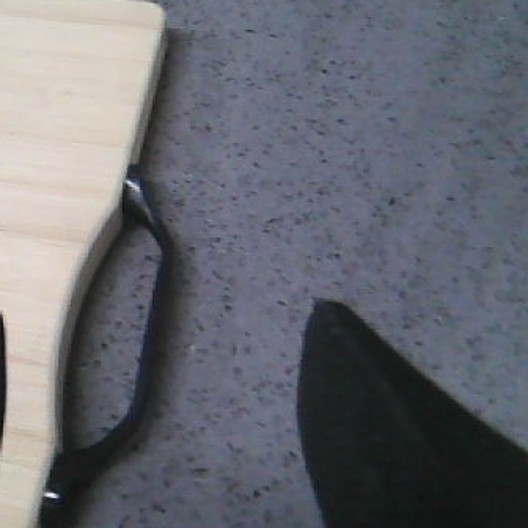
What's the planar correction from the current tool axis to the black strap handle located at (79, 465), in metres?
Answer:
left 0.021 m; down 0.075 m
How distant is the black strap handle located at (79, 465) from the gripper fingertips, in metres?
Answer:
around 0.098 m
